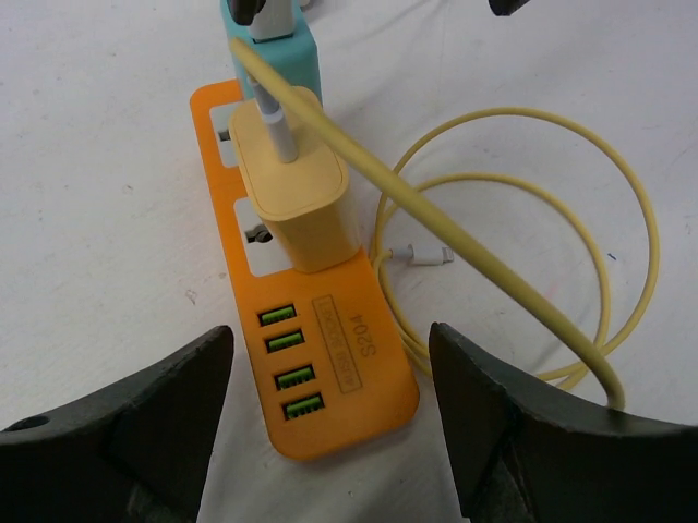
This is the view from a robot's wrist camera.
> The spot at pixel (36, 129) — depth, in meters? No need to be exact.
Close to 0.21 m.
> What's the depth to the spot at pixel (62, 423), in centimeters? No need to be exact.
Somewhere near 7 cm.
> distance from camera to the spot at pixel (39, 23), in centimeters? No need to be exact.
Estimated at 24 cm.
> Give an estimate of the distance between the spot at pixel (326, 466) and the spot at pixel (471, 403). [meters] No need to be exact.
Roughly 0.07 m.
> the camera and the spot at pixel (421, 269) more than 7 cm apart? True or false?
true
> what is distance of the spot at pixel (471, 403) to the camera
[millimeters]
104 mm or so.
